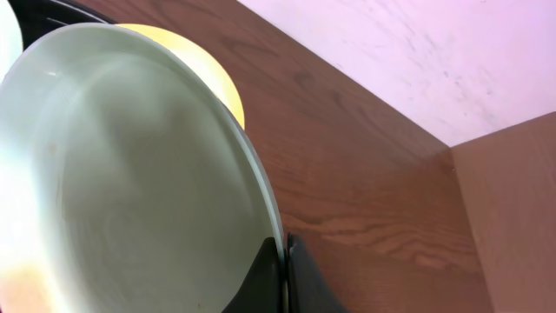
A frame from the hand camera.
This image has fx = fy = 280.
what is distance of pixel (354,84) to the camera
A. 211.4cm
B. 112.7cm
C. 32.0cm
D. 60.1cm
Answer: D
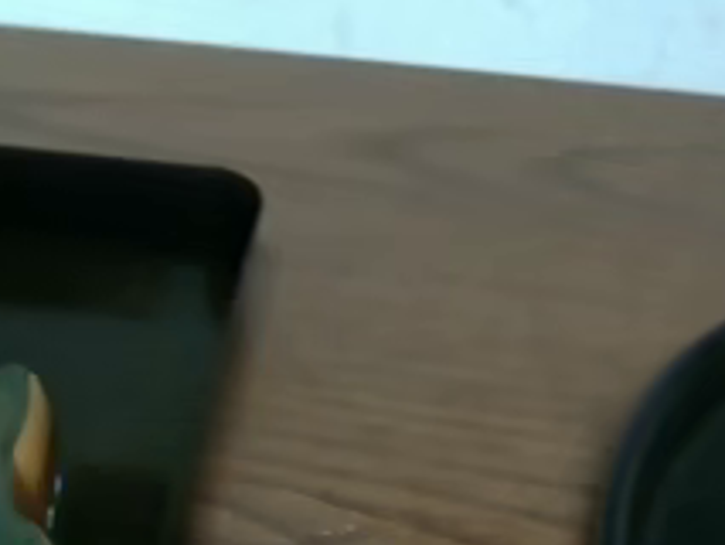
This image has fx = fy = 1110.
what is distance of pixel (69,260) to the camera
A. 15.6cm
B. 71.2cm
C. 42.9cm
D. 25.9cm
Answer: C
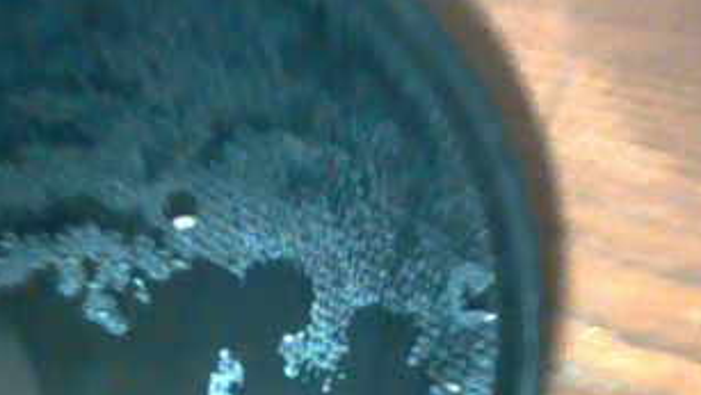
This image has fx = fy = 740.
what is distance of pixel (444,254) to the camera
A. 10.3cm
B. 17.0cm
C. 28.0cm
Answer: C
